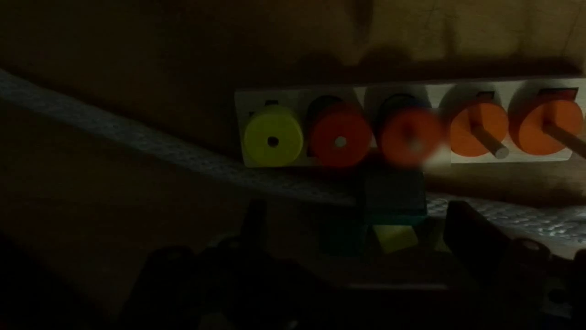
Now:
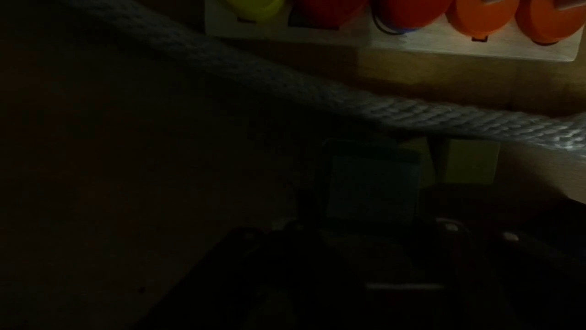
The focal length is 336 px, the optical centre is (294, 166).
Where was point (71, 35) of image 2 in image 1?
[144, 159]
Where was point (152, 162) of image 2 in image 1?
[210, 237]
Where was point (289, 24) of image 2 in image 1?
[308, 155]
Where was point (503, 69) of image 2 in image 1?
[495, 172]
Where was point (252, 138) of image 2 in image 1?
[282, 222]
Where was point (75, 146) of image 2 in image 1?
[156, 227]
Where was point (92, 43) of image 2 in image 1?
[160, 164]
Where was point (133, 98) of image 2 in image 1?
[193, 198]
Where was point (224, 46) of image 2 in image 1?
[256, 171]
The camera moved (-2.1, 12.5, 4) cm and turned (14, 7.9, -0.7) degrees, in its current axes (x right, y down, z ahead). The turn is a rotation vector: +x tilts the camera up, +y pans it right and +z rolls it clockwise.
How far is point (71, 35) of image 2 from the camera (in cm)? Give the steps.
In image 1: (144, 159)
Lens distortion: small
With the camera's turn undone = (144, 159) rotated by (-14, -7.9, 0.7) degrees = (79, 243)
Disparity in y = 243 - 35 = 208 px
Pixels from centre = 243 - 166 = 77 px
Depth = (focal length * move down - pixels from centre * move ahead) / disparity = (336 * 12.5 - 77 * 4) / 208 = (4200 - 308) / 208 = 3892 / 208 = 18.7 cm
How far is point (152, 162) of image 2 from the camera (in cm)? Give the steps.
In image 1: (210, 237)
Lens distortion: small
With the camera's turn undone = (210, 237) rotated by (-14, -7.9, 0.7) degrees = (147, 334)
Disparity in y = 334 - 162 = 172 px
Pixels from centre = 334 - 166 = 168 px
Depth = (focal length * move down - pixels from centre * move ahead) / disparity = (336 * 12.5 - 168 * 4) / 172 = (4200 - 672) / 172 = 3528 / 172 = 20.5 cm
